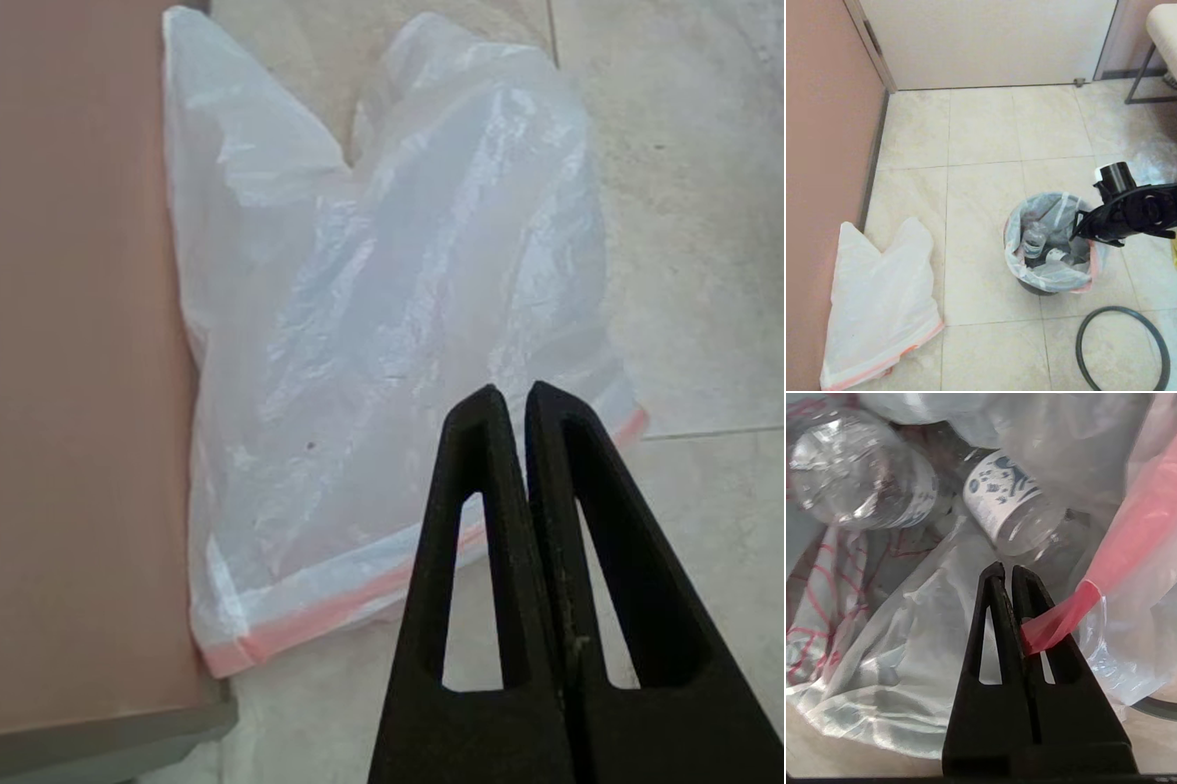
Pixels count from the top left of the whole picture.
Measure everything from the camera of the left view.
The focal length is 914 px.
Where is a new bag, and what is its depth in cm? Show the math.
Pixel: (385, 331)
Edges: (190, 343), (605, 320)
Size in pixels = √((605 − 190)² + (343 − 320)²) = 416 px
Real size ≈ 27.2 cm
Distance from the camera = focal length × real size ÷ size in pixels = 914 × 27.2 ÷ 416 = 59.8 cm
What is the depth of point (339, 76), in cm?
79.2
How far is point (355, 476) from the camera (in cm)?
57.8
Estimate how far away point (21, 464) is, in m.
0.374
